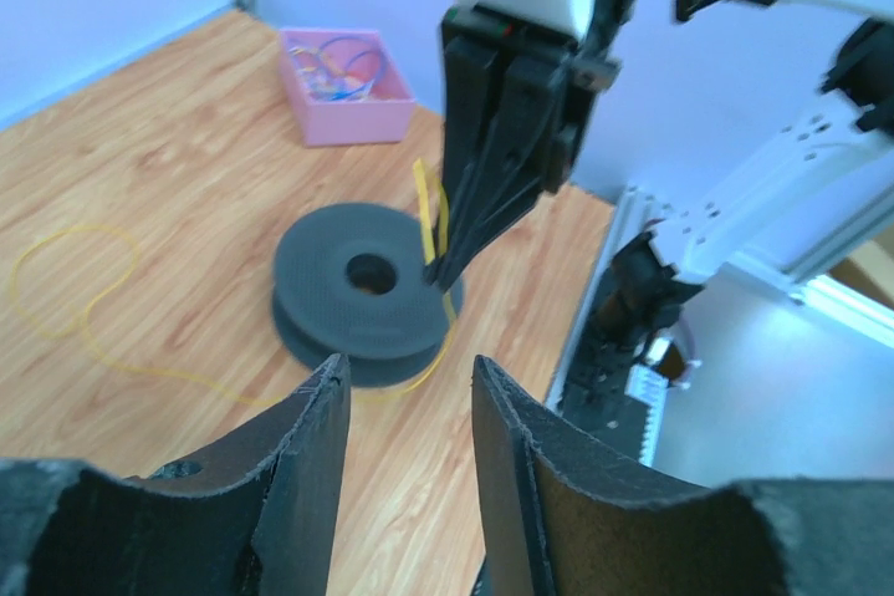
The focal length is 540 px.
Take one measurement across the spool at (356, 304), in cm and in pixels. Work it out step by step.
True span: about 20.3 cm
Edges: (331, 205), (378, 386)
Span in pixels = sqrt((378 - 331)^2 + (386 - 205)^2) = 187 px
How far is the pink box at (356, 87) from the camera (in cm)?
75.7
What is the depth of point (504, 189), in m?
0.26
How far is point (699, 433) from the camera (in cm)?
62.1
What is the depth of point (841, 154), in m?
0.43
